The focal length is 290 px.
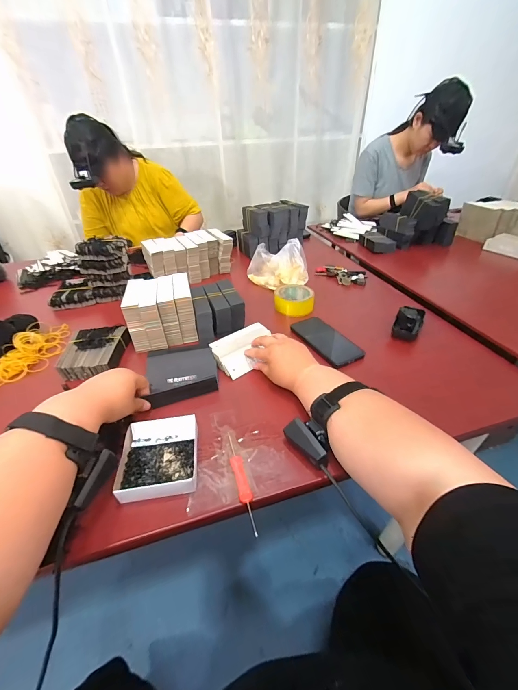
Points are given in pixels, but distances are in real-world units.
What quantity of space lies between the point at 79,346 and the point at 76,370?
0.07 metres

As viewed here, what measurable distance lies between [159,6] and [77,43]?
0.38m

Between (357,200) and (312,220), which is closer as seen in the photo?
(357,200)

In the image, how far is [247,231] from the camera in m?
1.01

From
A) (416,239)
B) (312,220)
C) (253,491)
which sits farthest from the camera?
(312,220)

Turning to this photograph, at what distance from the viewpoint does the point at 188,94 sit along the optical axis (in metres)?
1.44

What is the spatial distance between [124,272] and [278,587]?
1.01 meters

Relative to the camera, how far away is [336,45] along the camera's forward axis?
4.737 feet

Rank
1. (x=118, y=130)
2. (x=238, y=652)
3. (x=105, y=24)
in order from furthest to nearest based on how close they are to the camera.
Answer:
(x=118, y=130), (x=105, y=24), (x=238, y=652)

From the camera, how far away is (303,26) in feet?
4.53

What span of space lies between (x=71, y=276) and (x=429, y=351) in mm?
1046

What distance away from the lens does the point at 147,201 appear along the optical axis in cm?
130.1

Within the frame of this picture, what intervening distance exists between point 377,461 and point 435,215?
3.043 ft

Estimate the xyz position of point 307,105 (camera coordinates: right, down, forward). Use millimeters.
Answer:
(263, -1289, 1579)

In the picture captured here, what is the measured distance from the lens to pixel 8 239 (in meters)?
1.55

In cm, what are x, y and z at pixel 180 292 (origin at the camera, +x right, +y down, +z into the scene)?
(-16.2, -10.8, 60.3)

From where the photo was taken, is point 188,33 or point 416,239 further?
point 188,33

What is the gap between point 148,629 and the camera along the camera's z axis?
2.635ft

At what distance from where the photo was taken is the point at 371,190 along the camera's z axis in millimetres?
1461

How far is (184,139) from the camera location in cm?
155.2

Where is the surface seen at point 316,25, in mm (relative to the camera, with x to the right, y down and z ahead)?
(273, -1507, 1385)

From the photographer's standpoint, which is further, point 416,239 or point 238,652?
point 416,239

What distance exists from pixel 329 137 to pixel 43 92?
4.606 feet
